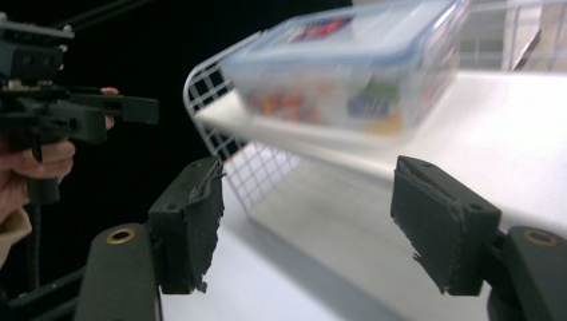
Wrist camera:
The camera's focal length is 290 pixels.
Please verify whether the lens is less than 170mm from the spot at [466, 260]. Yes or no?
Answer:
yes
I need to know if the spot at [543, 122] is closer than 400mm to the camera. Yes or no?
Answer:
yes
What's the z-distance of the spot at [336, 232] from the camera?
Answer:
About 406mm from the camera.
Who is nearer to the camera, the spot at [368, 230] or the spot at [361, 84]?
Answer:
That's the spot at [361, 84].
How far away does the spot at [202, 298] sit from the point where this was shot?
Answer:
Looks like 403mm.
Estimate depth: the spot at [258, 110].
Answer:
292mm from the camera.
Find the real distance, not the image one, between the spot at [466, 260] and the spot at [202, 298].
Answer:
It comes to 406mm.
